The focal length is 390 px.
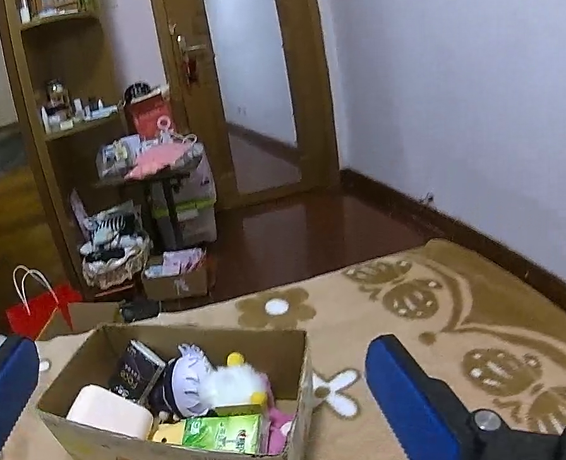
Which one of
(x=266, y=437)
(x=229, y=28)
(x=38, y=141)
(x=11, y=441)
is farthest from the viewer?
(x=229, y=28)

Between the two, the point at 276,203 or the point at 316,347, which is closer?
the point at 316,347

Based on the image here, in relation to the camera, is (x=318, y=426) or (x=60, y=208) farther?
(x=60, y=208)

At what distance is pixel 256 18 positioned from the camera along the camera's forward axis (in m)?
1.901

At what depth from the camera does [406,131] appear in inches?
69.34

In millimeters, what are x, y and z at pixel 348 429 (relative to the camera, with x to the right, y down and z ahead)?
(77, 207, 369)

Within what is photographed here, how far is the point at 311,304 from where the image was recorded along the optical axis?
0.579 m

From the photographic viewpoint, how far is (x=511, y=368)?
403mm

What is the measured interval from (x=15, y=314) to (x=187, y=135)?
1.307 meters

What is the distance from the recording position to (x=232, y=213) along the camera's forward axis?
7.339 ft

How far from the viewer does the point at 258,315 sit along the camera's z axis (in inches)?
22.45

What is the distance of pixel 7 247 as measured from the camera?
4.310 ft

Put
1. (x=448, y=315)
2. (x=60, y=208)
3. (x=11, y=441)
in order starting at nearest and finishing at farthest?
(x=11, y=441)
(x=448, y=315)
(x=60, y=208)

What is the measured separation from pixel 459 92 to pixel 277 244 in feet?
3.489

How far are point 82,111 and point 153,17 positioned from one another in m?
0.684

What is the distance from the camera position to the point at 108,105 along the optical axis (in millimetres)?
1450

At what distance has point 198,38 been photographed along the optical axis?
180.6 cm

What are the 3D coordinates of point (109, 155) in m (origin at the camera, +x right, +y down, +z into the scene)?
(-0.649, -0.285, 1.354)

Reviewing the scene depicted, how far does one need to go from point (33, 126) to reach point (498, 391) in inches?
58.09

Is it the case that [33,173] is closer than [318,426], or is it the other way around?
[318,426]

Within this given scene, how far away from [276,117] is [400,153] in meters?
0.733

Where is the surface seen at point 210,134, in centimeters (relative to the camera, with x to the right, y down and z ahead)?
(-37.6, -50.7, 199.3)

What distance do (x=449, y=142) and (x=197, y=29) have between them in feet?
4.378
